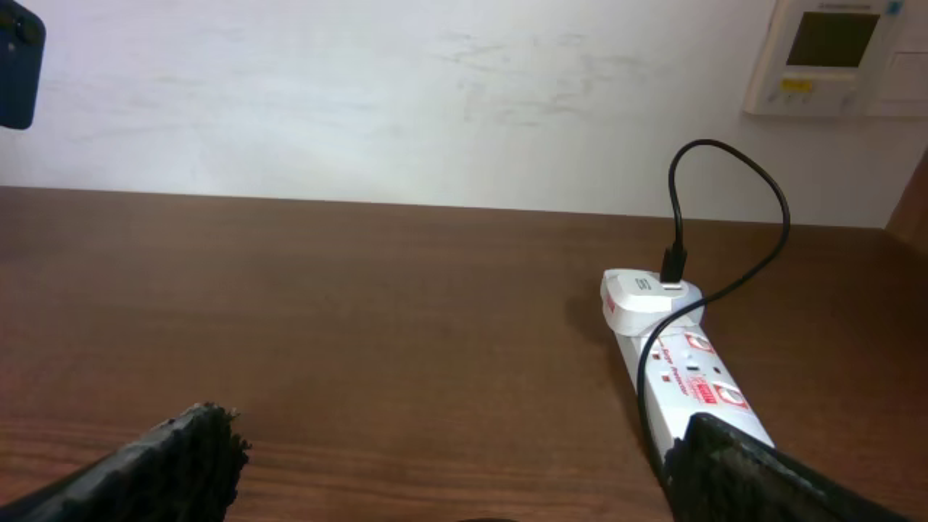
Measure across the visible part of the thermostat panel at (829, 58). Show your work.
Physical size ≈ 13.5 cm
Opposite edges: (759, 58), (888, 58)
Apparent size = 888 - 759 = 129 px
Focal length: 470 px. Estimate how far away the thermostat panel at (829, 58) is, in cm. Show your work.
Depth = focal length × physical size / apparent size = 470 × 13.5 / 129 = 49.2 cm
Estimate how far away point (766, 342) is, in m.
0.398
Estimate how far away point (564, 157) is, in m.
0.592
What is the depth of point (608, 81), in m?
0.546
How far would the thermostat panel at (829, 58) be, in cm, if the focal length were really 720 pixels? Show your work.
Depth = focal length × physical size / apparent size = 720 × 13.5 / 129 = 75.3 cm
